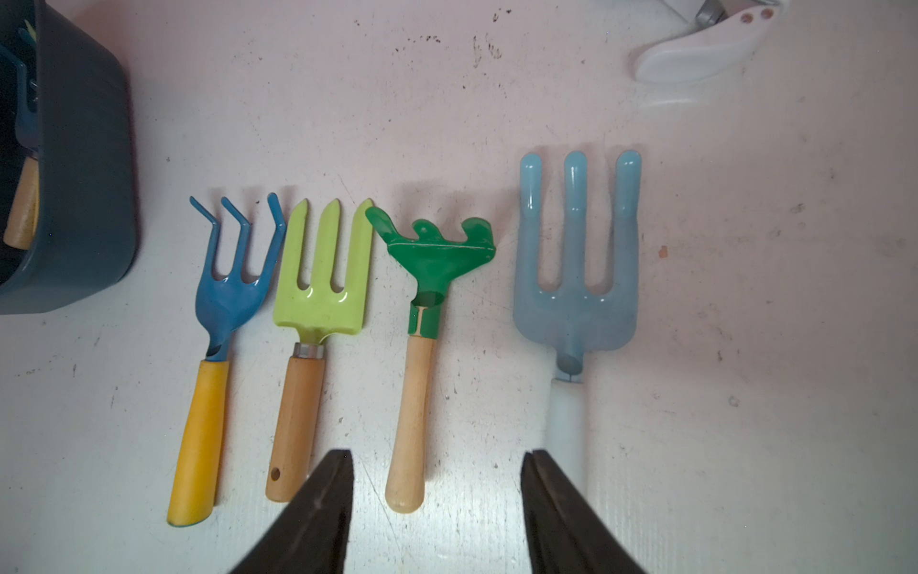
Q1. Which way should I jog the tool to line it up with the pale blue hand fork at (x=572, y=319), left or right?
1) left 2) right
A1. 2

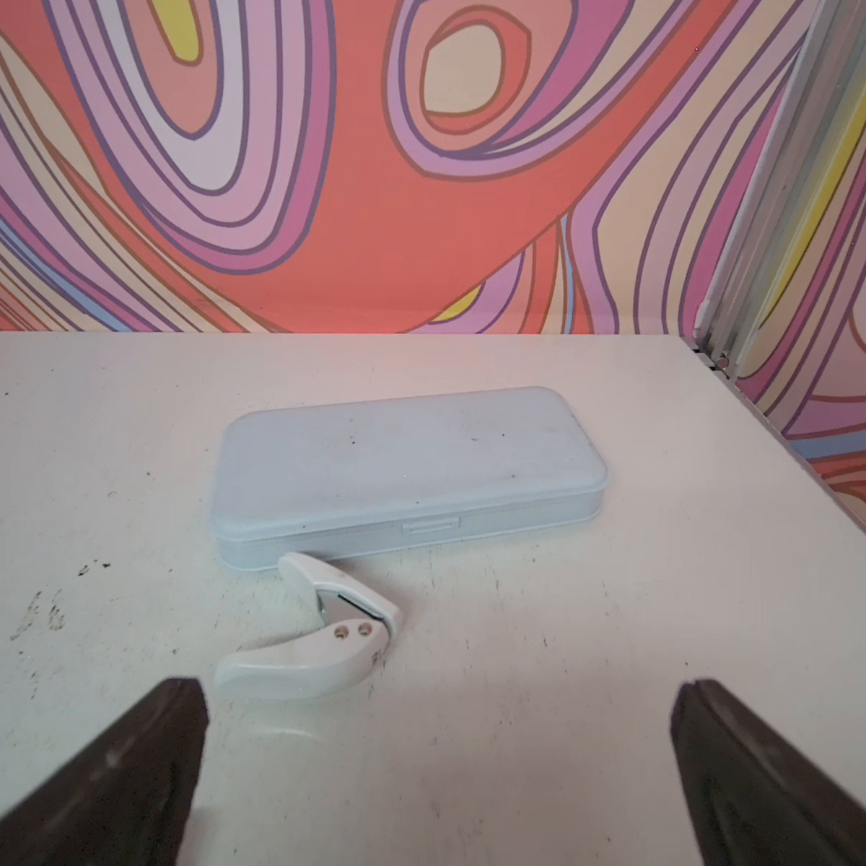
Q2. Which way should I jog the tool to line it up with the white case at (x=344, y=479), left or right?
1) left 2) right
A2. 1

